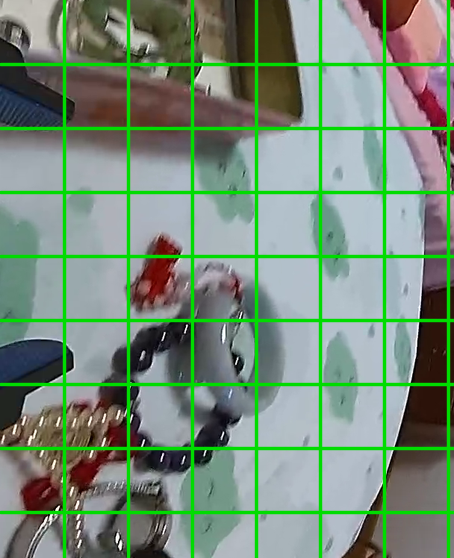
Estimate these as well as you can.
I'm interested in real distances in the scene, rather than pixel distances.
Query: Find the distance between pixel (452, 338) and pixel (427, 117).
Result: 81.7 cm
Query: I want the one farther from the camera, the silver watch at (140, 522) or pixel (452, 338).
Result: pixel (452, 338)
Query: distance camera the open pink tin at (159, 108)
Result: 18.3 cm
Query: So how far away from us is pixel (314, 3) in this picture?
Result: 35.1 cm
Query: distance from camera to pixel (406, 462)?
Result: 176.9 cm
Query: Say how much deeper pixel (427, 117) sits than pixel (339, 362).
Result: 77.1 cm
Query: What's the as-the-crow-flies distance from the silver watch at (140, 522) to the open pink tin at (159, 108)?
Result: 18.3 cm
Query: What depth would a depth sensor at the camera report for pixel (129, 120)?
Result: 19.4 cm
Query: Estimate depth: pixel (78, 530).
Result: 16.6 cm
